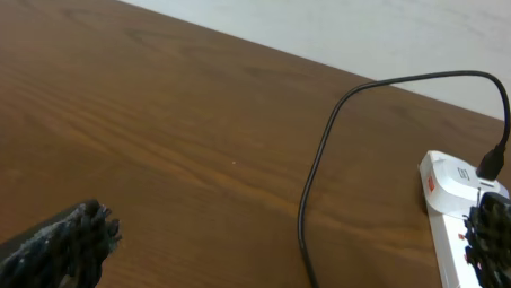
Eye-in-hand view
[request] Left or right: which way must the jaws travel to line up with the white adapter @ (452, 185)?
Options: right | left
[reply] right
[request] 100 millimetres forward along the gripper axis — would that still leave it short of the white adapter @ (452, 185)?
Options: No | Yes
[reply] Yes
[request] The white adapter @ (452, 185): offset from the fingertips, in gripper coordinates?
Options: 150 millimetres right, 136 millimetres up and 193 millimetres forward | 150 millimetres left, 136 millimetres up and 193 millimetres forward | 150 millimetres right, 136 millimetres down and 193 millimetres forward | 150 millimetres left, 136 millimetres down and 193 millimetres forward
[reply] 150 millimetres right, 136 millimetres down and 193 millimetres forward
